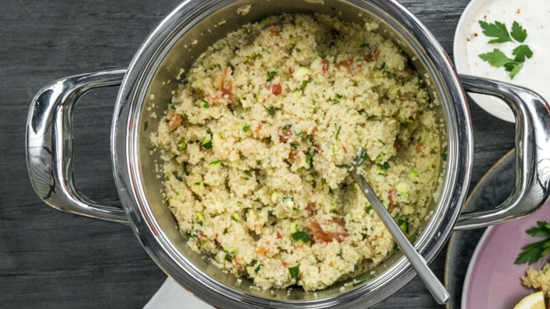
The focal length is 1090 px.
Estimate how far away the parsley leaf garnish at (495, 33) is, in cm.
82.7
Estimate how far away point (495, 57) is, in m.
0.828
